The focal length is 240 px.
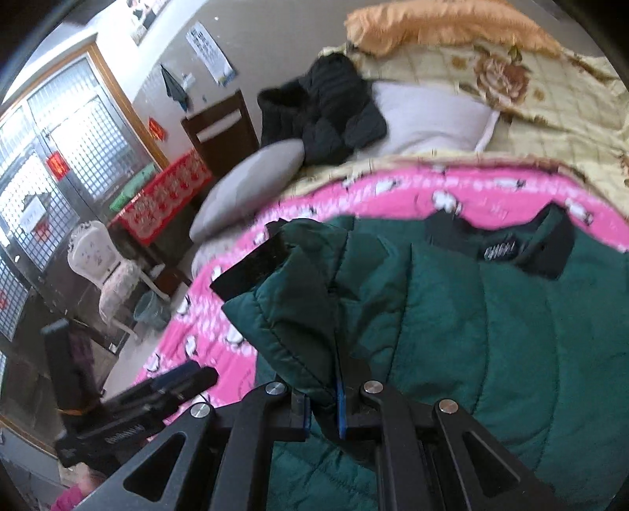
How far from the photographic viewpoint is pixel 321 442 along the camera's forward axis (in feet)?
0.582

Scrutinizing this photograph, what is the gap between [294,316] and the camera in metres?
0.090

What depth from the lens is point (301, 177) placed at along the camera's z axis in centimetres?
62.6

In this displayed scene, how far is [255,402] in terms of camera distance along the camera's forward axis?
0.232 feet

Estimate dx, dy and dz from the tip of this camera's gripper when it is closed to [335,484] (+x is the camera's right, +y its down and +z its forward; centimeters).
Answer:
(1.4, 13.3, 1.7)

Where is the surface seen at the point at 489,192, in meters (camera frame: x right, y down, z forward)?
(0.226, -0.114, 0.244)

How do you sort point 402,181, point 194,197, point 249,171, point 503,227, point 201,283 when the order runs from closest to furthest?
1. point 503,227
2. point 402,181
3. point 201,283
4. point 249,171
5. point 194,197

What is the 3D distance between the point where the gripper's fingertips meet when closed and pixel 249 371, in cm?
21.9

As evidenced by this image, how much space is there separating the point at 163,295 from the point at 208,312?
160.5cm

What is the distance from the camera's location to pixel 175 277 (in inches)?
70.34

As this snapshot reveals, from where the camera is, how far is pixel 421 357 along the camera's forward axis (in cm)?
11.8

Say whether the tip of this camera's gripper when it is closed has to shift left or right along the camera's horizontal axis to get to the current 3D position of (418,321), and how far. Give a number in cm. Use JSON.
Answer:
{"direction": "right", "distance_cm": 5.6}

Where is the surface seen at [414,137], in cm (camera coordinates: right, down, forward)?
(23.0, -33.6, 46.9)

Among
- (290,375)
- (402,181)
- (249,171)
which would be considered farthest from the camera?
(249,171)

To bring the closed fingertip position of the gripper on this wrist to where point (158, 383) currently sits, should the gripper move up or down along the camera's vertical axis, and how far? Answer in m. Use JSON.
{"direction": "down", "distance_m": 0.073}

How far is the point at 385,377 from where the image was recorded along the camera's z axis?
11.9 centimetres

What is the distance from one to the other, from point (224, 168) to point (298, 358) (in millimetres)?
1211

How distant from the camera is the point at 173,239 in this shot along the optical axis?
1.690 meters

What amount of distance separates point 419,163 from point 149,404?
492 millimetres

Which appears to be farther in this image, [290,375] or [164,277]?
[164,277]

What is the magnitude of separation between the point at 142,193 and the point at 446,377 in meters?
1.728

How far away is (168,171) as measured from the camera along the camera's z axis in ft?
4.282

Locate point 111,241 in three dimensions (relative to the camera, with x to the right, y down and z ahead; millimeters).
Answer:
(-1798, -331, 1536)

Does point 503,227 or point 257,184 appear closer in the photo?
point 503,227

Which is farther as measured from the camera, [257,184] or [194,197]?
[194,197]

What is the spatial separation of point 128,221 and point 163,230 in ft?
1.284
